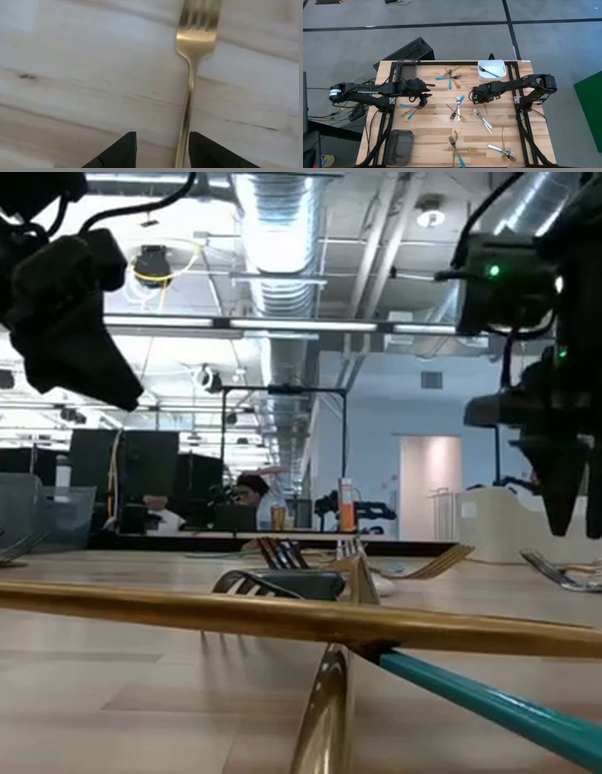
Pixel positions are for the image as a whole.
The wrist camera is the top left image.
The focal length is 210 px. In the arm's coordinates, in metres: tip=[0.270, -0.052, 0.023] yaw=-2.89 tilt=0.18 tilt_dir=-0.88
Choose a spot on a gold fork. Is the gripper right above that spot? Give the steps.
Gold fork: pixel (190, 79)
Going straight down, the gripper lands at: (164, 123)
Offset right in the image ≈ 0.016 m
Offset up in the image ≈ 0.030 m
Image right, in the arm's axes = (cos(yaw), sin(yaw)) = (cos(-2.89), sin(-2.89)) = (-0.969, -0.249)
Image up, in the arm's axes = (-sin(yaw), cos(yaw)) = (0.249, -0.969)
Move = offset right × image right + offset up × image up = 0.016 × (-0.969, -0.249) + 0.030 × (0.249, -0.969) = (-0.008, -0.033) m
Goal = tip + move = (0.270, -0.052) + (-0.008, -0.033) = (0.262, -0.085) m
Length of the move = √((-0.008)² + (-0.033)²) = 0.034 m
Lined up (within 0.02 m)? 0.034 ≥ 0.02, so no
